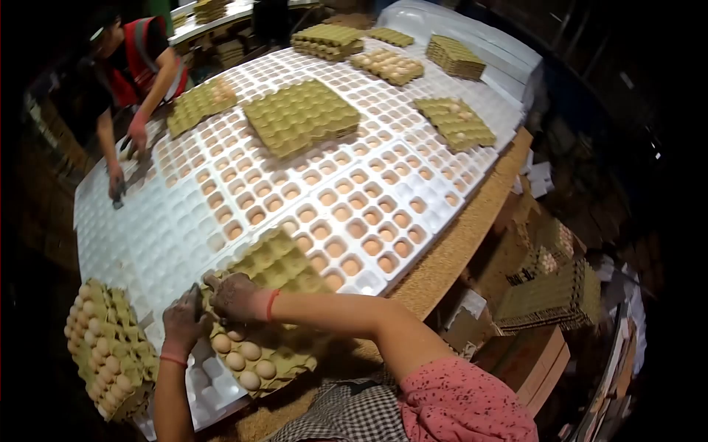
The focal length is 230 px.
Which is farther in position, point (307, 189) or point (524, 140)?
point (524, 140)

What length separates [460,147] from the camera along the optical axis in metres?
0.715

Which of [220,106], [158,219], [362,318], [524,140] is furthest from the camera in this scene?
[524,140]

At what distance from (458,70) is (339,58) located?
69.5cm

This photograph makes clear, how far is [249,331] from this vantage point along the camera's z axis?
38.4cm

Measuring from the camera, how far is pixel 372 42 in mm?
1133

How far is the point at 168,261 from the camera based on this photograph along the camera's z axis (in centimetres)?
45.8

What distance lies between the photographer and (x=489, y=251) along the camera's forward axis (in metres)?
1.497

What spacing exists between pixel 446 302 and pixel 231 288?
1.286m

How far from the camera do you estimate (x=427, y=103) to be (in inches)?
30.45

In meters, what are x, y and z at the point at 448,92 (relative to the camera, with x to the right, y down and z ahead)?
(0.528, -0.632, 0.927)

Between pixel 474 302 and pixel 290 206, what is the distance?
128.7 cm

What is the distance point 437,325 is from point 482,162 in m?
0.994

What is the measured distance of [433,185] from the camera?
640 mm

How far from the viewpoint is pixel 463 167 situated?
692mm

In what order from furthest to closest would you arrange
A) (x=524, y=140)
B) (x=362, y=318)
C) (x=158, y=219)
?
(x=524, y=140)
(x=158, y=219)
(x=362, y=318)

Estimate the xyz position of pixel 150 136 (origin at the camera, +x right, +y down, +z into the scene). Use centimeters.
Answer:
(-79.4, -33.4, 62.6)

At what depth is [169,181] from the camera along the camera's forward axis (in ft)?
1.818

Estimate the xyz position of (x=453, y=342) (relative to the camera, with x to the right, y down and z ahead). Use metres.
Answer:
(0.653, 0.749, 1.094)

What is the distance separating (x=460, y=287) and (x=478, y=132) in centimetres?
95.6

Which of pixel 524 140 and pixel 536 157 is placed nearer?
pixel 524 140

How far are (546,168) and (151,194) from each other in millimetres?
2822

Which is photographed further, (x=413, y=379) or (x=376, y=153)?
(x=376, y=153)
